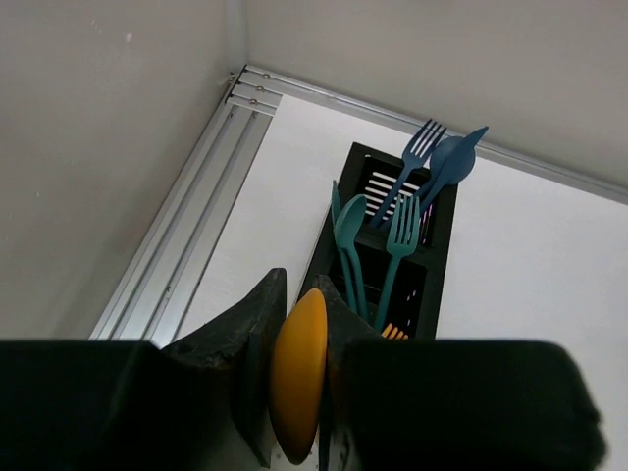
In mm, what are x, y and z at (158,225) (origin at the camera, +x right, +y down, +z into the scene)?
(-180, -16, 446)

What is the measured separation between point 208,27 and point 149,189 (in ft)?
0.685

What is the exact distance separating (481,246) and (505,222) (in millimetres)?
60

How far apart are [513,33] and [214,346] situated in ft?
1.749

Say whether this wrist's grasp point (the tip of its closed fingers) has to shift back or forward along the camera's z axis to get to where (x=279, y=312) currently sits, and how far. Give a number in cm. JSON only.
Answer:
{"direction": "back", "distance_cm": 2.5}

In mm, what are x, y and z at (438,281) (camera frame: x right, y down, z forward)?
(99, 34, 306)

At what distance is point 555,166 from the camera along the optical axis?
1.942 feet

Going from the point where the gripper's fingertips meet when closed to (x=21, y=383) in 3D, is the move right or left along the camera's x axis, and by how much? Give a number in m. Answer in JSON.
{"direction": "left", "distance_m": 0.019}

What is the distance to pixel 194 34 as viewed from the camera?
0.425 m

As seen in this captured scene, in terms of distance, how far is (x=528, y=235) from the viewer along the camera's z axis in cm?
51.0

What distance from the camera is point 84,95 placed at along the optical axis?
281 millimetres

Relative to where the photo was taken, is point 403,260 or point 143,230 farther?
point 143,230

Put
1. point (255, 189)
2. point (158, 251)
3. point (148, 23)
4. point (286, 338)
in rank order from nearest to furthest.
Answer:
point (286, 338)
point (148, 23)
point (158, 251)
point (255, 189)

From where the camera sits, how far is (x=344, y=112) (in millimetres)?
572

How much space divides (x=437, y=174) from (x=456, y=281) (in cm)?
16.8

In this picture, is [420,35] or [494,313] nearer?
[494,313]

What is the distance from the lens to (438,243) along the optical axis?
323mm

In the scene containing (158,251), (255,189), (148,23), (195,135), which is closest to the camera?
(148,23)

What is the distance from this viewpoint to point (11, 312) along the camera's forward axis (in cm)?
27.1

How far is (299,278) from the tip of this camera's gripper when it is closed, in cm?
27.9

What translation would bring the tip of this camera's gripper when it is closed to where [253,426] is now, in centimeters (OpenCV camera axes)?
(-0.6, 2.2, -7.1)

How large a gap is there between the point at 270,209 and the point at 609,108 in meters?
0.467

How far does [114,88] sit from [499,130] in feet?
1.714

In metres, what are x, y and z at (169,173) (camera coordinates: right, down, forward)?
(-0.173, -0.079, 0.460)

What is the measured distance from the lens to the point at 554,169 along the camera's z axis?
23.17 inches

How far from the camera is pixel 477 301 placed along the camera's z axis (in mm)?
451

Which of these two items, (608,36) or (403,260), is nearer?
(403,260)
